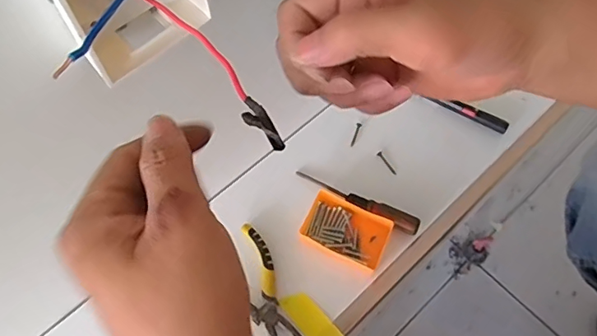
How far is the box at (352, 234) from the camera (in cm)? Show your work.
Opposite edges: (308, 212), (385, 249)
True size ≈ 10.0 cm
Apparent size = sqrt((385 - 308)^2 + (249 - 212)^2) = 85 px
Focal length ≈ 500 px
Depth = focal length * true size / apparent size = 500 * 10.0 / 85 = 58.8 cm
